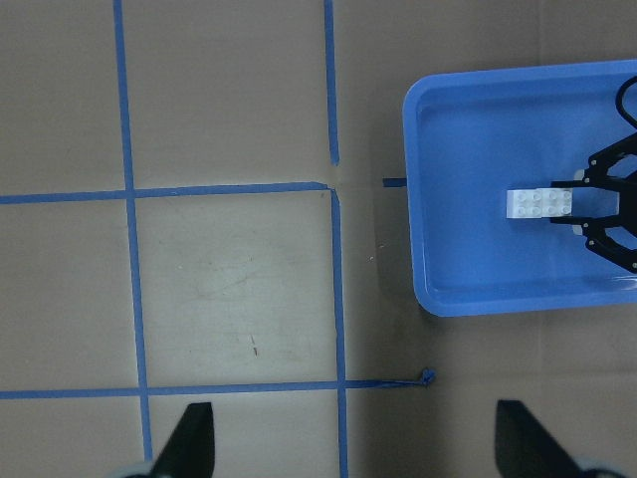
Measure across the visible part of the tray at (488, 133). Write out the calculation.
True size ≈ 26.3 cm
Edges: (518, 69), (533, 309)
Size in the image = √((533 − 518)² + (309 − 69)²) = 240 px
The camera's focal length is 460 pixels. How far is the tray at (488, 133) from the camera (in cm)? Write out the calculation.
Distance from the camera = focal length × true size ÷ size in the image = 460 × 26.3 ÷ 240 = 50.4 cm
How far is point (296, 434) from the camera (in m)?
0.564
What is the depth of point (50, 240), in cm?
54.8
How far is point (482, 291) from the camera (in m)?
0.545
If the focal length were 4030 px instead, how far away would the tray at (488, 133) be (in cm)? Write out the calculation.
Distance from the camera = focal length × true size ÷ size in the image = 4030 × 26.3 ÷ 240 = 441.6 cm
